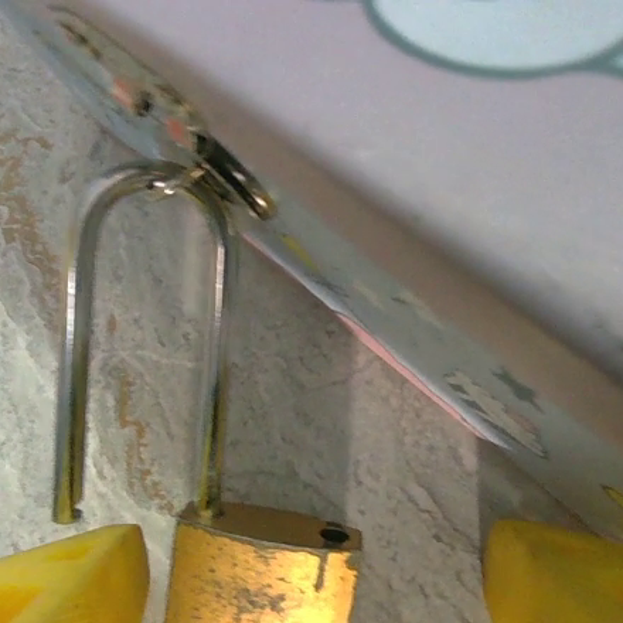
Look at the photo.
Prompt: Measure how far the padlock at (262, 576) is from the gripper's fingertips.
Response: Something like 0.014 metres.

